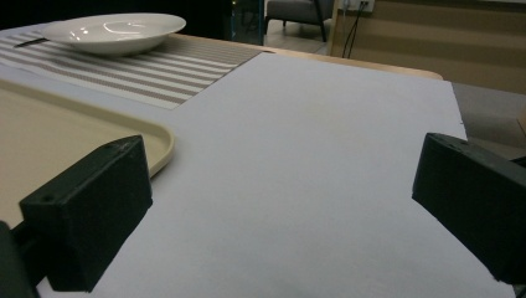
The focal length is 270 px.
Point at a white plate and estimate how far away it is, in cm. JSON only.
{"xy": [142, 27], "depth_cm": 50.0}
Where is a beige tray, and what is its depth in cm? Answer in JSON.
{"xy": [55, 128], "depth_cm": 24.4}
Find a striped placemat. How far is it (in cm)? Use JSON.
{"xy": [159, 77], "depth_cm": 35.1}
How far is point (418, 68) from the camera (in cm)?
140.9
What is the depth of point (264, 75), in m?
0.36
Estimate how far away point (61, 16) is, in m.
0.83
